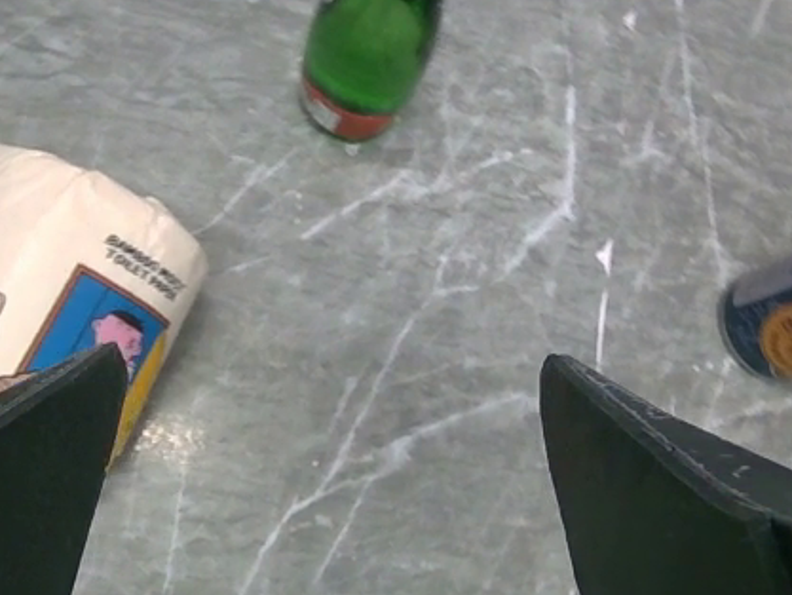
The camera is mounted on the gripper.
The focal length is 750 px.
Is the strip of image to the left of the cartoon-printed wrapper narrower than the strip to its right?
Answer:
yes
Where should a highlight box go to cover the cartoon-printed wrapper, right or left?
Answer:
left
